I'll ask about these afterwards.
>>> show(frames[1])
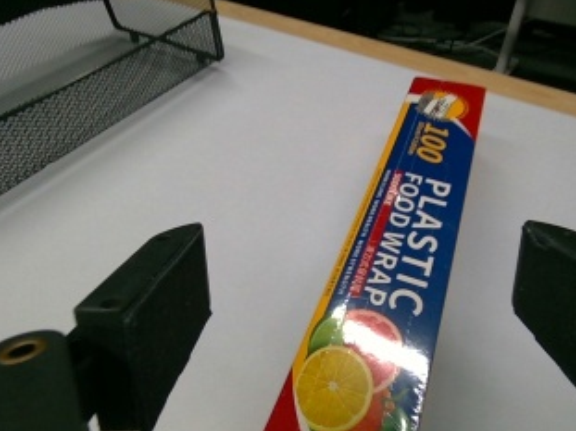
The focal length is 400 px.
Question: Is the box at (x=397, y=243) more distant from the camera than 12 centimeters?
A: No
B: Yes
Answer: B: Yes

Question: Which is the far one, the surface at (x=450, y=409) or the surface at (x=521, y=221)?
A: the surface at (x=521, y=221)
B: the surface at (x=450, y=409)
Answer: A: the surface at (x=521, y=221)

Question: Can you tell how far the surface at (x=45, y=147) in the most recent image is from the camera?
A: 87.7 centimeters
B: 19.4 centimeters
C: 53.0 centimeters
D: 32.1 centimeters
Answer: D: 32.1 centimeters

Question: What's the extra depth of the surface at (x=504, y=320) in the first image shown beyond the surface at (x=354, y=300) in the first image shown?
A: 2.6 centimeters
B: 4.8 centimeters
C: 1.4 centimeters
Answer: B: 4.8 centimeters

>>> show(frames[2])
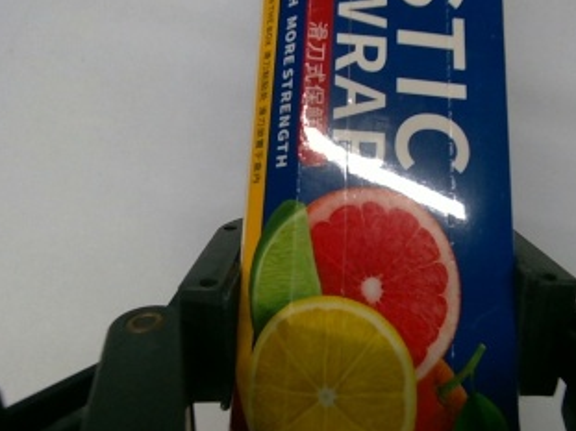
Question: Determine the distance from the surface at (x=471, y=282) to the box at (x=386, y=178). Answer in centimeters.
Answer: 2.4 centimeters

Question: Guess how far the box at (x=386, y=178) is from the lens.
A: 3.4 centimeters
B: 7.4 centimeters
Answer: B: 7.4 centimeters

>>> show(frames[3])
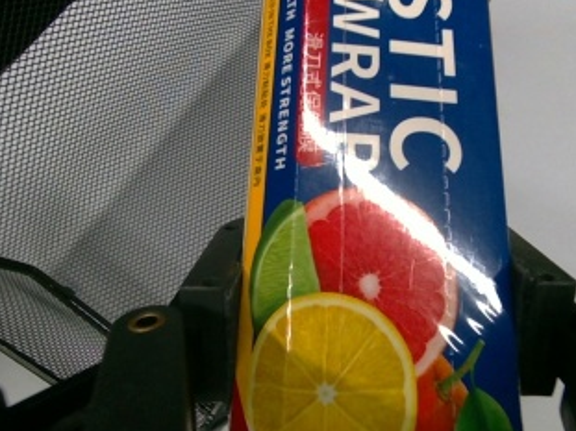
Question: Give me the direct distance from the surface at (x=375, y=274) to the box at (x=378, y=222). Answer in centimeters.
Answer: 1.0 centimeters

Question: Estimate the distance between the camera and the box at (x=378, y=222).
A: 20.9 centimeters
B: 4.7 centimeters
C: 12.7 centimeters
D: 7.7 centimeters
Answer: D: 7.7 centimeters

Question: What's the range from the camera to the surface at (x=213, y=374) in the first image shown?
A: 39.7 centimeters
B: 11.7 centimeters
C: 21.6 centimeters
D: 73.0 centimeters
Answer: C: 21.6 centimeters

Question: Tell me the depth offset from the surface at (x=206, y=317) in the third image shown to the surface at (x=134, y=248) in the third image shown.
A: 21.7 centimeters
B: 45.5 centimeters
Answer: A: 21.7 centimeters

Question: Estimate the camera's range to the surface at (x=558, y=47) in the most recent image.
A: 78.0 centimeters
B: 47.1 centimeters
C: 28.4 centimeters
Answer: C: 28.4 centimeters

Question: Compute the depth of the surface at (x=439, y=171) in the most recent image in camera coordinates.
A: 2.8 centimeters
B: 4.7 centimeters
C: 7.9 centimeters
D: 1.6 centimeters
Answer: C: 7.9 centimeters

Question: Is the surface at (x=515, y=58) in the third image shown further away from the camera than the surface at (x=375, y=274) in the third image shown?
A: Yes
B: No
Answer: A: Yes

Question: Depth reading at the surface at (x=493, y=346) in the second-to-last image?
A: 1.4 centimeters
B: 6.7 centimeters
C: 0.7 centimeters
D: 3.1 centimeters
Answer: B: 6.7 centimeters

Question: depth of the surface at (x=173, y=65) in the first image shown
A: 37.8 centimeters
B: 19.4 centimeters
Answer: A: 37.8 centimeters

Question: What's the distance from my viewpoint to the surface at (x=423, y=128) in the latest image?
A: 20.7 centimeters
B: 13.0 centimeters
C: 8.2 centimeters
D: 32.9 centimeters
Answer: C: 8.2 centimeters

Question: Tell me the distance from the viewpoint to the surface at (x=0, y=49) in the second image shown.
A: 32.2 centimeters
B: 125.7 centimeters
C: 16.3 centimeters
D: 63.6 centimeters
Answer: C: 16.3 centimeters

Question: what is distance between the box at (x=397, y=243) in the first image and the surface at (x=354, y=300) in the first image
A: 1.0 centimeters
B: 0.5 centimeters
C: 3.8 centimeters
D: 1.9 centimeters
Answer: C: 3.8 centimeters

